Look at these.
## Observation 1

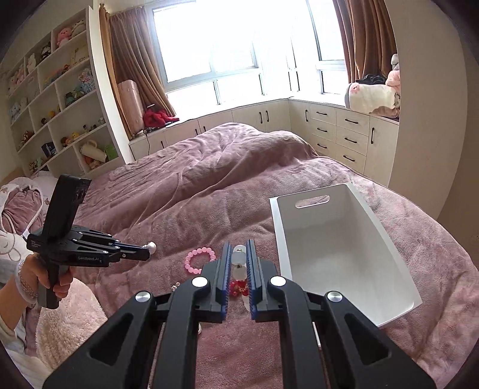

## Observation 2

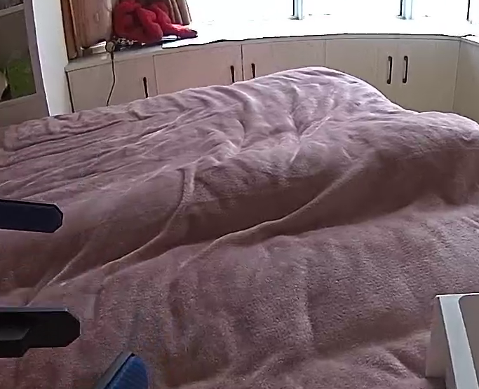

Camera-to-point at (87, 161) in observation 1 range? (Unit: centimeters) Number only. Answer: 115.3
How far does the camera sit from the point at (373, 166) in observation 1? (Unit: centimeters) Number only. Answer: 117.5
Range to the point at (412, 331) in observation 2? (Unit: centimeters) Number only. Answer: 37.8
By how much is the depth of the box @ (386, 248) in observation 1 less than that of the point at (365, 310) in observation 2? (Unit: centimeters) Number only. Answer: 19.5
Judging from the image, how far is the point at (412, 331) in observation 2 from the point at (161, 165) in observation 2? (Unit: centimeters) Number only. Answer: 52.5
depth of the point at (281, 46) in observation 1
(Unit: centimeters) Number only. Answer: 200.9
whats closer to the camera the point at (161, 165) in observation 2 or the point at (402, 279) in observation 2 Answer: point at (402, 279) in observation 2
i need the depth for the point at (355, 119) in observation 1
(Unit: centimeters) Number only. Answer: 115.6
